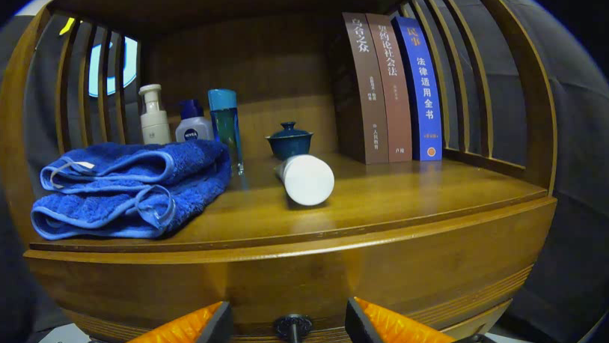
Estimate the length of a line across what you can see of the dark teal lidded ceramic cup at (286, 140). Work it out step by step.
Actual size ≈ 6.5 cm
Edge pixels: (270, 145), (312, 133)
Size in the image = √((312 − 270)² + (145 − 133)²) = 44 px
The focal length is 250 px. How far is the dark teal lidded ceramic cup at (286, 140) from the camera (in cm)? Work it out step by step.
Distance from the camera = focal length × actual size ÷ size in the image = 250 × 6.5 ÷ 44 = 36.9 cm
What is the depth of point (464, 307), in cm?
14.9
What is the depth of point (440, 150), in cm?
30.0
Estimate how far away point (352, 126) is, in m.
0.34
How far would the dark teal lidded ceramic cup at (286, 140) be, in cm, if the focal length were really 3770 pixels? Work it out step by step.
Distance from the camera = focal length × actual size ÷ size in the image = 3770 × 6.5 ÷ 44 = 556.9 cm
